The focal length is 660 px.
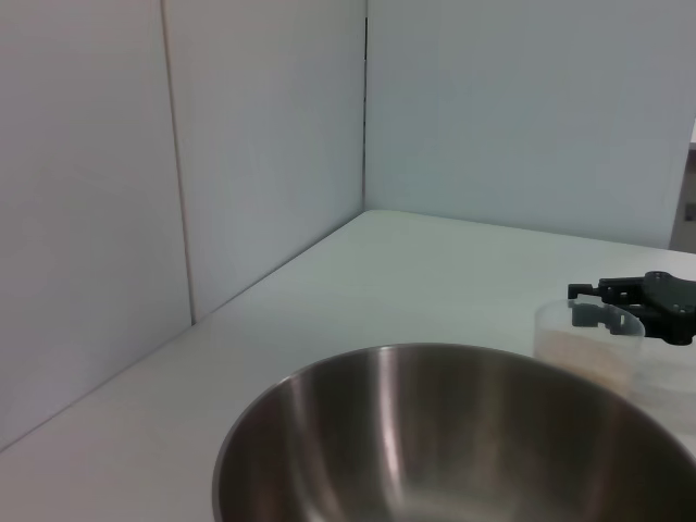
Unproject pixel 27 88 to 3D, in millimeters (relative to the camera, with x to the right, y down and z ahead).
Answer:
(-200, -112, 428)

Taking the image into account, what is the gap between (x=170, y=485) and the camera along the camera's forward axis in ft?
1.399

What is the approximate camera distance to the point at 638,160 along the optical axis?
78.0cm

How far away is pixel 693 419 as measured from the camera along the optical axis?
0.488 m

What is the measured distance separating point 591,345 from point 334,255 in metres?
0.387

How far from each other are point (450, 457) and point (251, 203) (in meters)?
0.362

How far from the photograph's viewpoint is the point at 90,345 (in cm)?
51.4

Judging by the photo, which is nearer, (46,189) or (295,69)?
(46,189)

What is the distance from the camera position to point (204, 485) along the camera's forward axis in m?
0.425

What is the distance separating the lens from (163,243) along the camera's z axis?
56.9cm

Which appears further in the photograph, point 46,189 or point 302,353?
point 302,353

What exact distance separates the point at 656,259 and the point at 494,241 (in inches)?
7.19

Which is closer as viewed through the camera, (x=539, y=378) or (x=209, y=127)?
(x=539, y=378)

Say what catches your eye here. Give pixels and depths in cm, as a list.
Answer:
- cup (586, 343): 45.1 cm

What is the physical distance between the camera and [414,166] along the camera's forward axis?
2.960ft

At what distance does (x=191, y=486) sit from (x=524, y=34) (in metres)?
0.624

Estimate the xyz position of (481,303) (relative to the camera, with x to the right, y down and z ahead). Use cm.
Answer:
(14.1, 4.1, 66.5)

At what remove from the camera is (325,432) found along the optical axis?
392 mm
